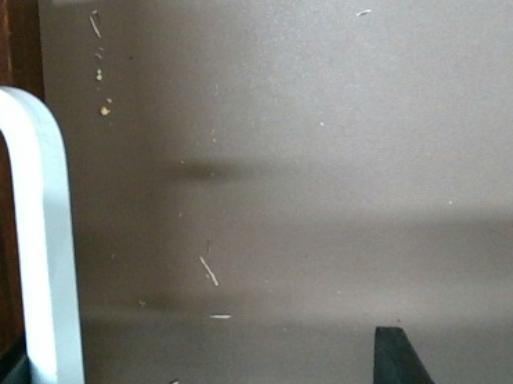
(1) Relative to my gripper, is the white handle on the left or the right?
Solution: left
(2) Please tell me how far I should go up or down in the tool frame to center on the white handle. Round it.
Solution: up: 7 cm
